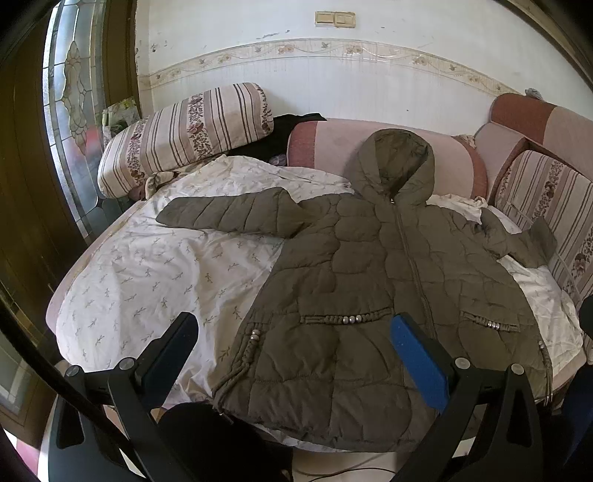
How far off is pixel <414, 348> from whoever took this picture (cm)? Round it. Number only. 8
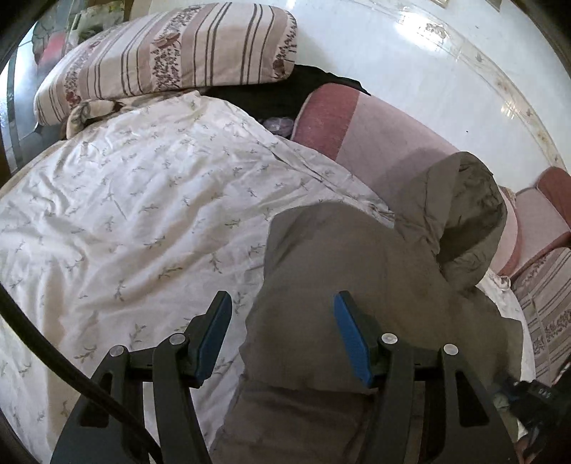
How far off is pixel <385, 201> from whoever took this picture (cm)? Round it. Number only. 43
